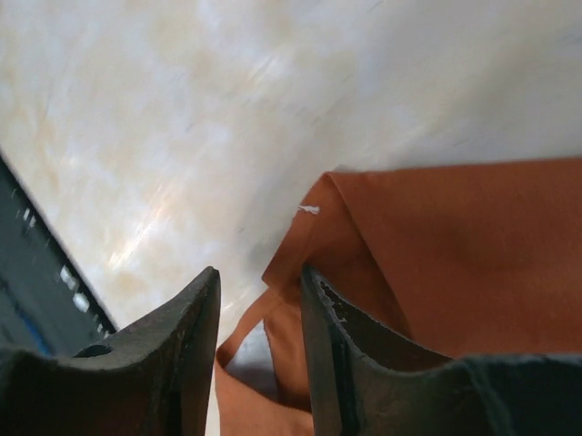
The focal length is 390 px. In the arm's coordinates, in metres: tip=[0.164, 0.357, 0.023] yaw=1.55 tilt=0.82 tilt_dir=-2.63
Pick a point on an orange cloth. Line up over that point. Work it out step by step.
Orange cloth: pixel (494, 256)
Spot straight below the gripper: (274, 267)
Gap right in the picture ≈ 0.077 m
Gap up in the picture ≈ 0.016 m
Picture right, in the arm's axes = (cos(yaw), sin(yaw)) = (cos(1.55), sin(1.55)) = (0.021, 1.000)
Picture up, in the arm's axes = (-sin(yaw), cos(yaw)) = (-1.000, 0.021)
Move = gap right × picture right + gap up × picture up = 0.077 × (0.021, 1.000) + 0.016 × (-1.000, 0.021) = (-0.014, 0.077) m
Target = tip + move = (0.164, 0.357) + (-0.014, 0.077) = (0.150, 0.434) m
Distance to move = √((-0.014)² + 0.077²) = 0.078 m
Already lined up (within 0.02 m)? 0.078 ≥ 0.02, so no
